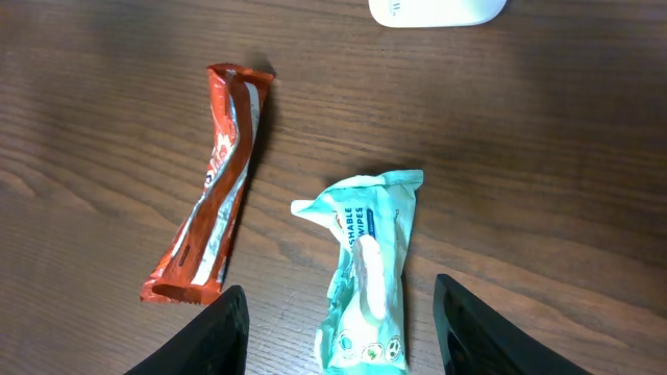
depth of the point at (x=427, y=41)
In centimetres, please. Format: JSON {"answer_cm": 24.3}
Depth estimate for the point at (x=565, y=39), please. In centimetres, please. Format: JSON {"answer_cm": 22.1}
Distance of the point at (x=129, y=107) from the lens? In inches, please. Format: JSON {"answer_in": 11.6}
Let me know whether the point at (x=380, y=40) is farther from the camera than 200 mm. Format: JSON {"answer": true}
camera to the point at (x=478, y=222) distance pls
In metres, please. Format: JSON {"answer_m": 0.212}
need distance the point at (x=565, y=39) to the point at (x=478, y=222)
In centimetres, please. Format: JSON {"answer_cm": 13.5}
